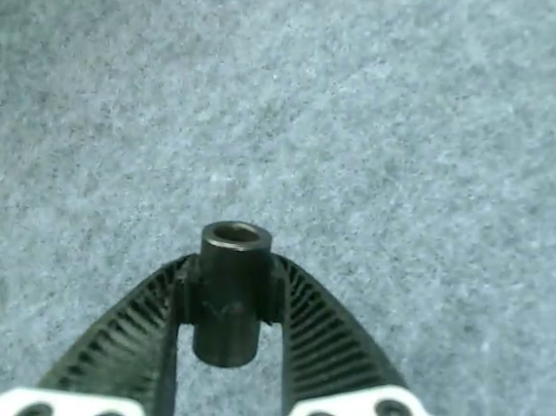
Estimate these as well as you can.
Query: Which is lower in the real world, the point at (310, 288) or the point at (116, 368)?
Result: the point at (310, 288)
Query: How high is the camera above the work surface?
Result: around 156 millimeters
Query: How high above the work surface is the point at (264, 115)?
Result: around 0 millimeters
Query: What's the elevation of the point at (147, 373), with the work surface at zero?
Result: around 82 millimeters
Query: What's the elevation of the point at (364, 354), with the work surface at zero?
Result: around 64 millimeters
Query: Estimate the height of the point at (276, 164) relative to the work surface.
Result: around 0 millimeters
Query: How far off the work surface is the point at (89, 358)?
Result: around 84 millimeters
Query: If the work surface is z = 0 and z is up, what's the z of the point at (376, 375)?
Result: around 68 millimeters
